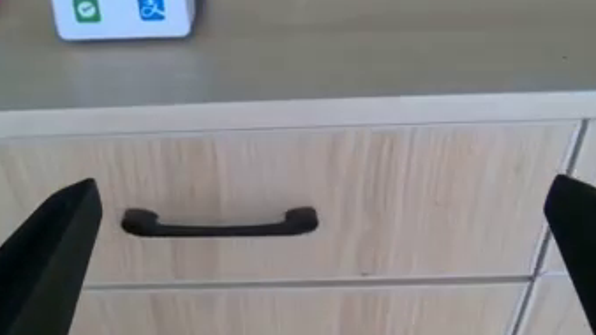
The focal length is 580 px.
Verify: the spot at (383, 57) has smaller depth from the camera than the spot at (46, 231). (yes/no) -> No
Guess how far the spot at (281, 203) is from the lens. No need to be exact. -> 388 millimeters
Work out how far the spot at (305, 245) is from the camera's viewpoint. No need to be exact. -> 413 millimeters
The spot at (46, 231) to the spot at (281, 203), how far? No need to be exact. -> 292 millimeters
